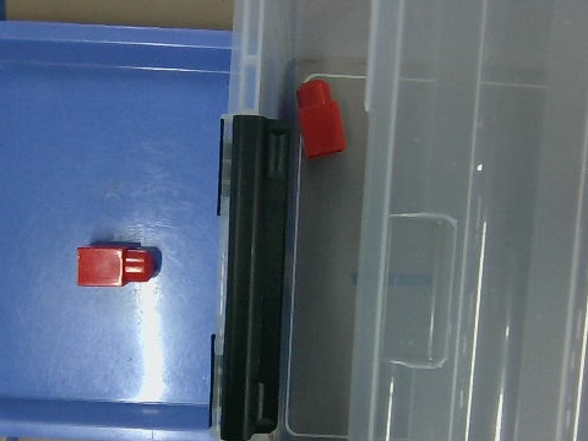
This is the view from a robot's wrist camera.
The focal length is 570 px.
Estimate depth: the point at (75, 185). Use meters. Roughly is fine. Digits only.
0.47
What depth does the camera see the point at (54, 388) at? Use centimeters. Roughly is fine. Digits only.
48
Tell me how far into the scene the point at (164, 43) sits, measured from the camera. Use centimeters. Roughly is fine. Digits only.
44
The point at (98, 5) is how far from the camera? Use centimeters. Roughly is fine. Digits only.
47
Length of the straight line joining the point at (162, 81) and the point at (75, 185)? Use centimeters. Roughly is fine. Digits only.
11
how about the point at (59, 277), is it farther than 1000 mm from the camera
no
